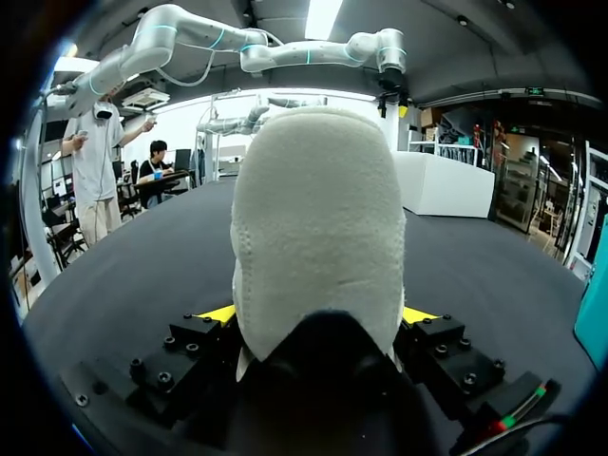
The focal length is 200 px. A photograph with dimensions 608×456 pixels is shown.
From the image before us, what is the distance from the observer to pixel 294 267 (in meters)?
0.063

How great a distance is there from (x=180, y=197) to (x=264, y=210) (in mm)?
645

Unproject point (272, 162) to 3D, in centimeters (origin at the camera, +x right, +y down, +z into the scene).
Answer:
(-1.5, -2.4, 6.2)

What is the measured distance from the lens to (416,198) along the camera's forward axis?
40.9cm

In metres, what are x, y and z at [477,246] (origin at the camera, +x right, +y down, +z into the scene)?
(0.274, 0.022, 0.263)

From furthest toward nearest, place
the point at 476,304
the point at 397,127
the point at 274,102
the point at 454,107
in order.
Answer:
the point at 397,127, the point at 454,107, the point at 274,102, the point at 476,304

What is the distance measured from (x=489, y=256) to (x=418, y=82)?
206.13 inches

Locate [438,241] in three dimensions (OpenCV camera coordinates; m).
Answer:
(0.191, 0.013, 0.277)

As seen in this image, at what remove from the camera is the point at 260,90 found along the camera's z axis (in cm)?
364.1

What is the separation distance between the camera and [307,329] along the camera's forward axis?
0.062m

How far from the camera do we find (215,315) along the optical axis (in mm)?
87

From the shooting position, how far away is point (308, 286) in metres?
0.063

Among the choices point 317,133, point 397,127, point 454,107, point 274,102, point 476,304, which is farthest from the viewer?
point 397,127

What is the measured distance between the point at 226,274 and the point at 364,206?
16.4cm

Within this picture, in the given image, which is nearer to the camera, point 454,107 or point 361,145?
point 361,145

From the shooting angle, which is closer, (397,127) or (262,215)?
(262,215)

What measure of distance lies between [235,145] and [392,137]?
3.784 meters

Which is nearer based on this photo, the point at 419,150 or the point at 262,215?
the point at 262,215

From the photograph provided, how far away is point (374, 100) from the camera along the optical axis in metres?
4.044

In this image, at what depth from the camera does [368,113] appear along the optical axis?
13.677 ft

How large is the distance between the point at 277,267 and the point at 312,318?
0.82 inches

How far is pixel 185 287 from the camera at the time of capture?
0.494 ft
